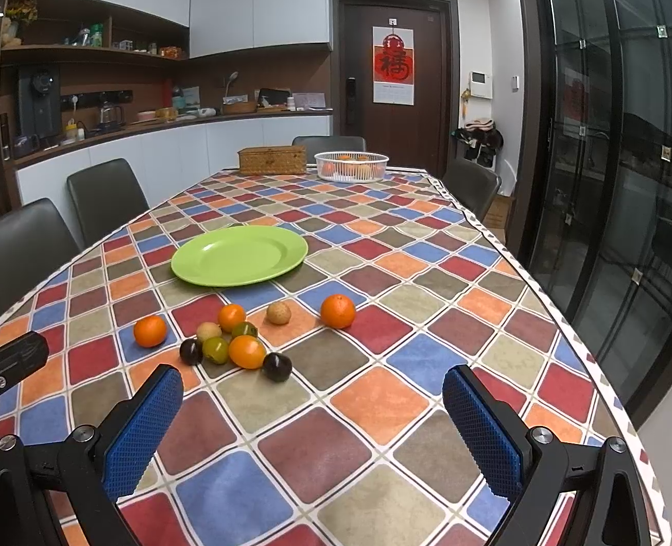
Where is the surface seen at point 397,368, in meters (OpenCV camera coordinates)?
(0.062, 0.094, 0.303)

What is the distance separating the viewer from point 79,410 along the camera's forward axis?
0.213m

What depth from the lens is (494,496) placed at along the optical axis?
17.3cm

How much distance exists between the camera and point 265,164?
1.113m

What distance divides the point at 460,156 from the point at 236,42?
1859 mm

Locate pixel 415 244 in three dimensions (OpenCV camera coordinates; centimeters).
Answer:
(14.6, -5.1, 56.9)

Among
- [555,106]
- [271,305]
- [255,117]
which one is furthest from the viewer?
[255,117]

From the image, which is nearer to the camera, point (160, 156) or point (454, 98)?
point (160, 156)

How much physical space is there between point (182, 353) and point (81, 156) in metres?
1.195

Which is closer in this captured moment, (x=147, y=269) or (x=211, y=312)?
(x=211, y=312)

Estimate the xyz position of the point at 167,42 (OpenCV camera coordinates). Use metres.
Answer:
(-1.253, -1.778, 1.696)

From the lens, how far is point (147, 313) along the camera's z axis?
363 millimetres

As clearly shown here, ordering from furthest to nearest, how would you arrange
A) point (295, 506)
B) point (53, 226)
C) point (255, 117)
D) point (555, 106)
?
1. point (255, 117)
2. point (555, 106)
3. point (53, 226)
4. point (295, 506)

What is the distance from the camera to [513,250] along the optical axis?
1938mm

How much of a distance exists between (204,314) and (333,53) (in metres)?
2.314

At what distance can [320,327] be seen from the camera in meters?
0.356

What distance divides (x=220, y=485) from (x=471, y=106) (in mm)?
2639

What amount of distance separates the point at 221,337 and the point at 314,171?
1.012 m

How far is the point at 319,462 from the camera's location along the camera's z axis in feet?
0.685

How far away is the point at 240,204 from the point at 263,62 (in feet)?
6.149

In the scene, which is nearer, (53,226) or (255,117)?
(53,226)

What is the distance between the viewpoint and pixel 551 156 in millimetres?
1539

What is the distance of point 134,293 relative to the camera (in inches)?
15.87
